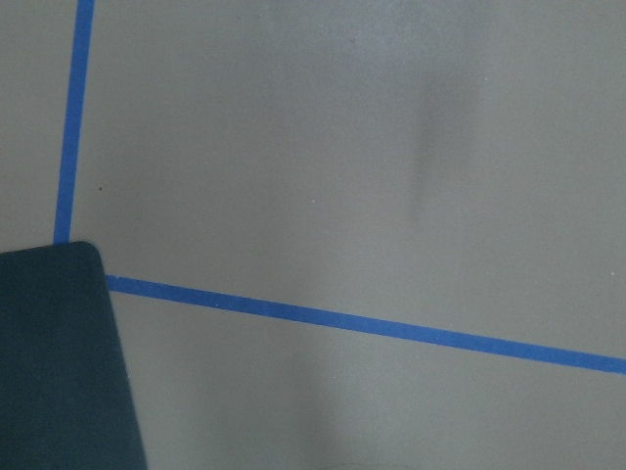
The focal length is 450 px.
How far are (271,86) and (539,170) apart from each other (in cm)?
17.1

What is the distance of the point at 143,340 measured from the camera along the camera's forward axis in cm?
29.4

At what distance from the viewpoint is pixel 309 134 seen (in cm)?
27.5

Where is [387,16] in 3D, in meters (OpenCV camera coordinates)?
(0.044, -0.128, 0.266)

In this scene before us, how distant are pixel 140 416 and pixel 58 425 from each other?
56mm

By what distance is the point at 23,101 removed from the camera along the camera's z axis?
0.275 metres

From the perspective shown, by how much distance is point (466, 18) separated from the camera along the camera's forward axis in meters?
0.265

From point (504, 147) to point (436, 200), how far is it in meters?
0.051

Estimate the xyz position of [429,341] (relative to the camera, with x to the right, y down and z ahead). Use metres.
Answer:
(0.075, 0.069, 0.290)

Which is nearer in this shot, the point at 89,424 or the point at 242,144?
the point at 242,144

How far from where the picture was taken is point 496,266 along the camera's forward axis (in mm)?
284

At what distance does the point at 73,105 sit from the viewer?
0.275 m

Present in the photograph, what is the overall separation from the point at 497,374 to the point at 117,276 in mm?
253

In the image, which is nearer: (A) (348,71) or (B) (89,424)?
(A) (348,71)

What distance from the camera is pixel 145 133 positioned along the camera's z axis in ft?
0.907

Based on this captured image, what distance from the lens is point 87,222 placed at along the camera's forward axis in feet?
0.932

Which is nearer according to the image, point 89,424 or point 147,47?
point 147,47

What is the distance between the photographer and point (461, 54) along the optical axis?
268 mm

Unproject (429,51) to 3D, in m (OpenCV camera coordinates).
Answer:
(0.069, -0.108, 0.268)

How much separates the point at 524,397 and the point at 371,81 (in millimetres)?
225

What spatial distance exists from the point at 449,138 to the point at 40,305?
0.279m
